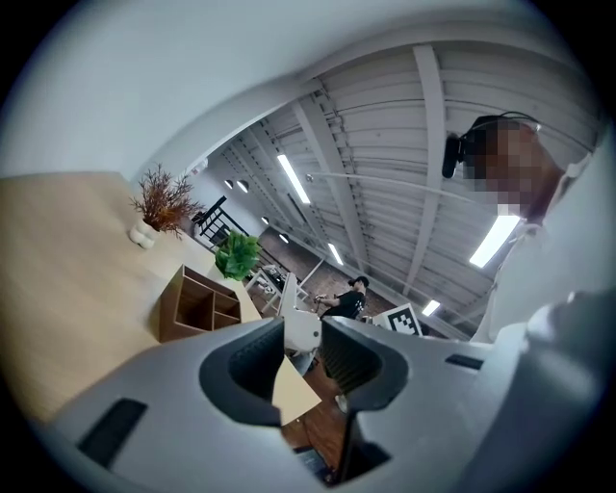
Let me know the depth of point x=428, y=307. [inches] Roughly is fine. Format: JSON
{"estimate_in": 101}

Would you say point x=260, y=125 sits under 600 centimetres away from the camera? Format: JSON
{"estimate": true}

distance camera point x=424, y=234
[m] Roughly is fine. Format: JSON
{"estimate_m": 1.83}

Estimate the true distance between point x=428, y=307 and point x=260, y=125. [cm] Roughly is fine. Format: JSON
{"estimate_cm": 562}

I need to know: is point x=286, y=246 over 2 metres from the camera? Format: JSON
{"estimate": true}

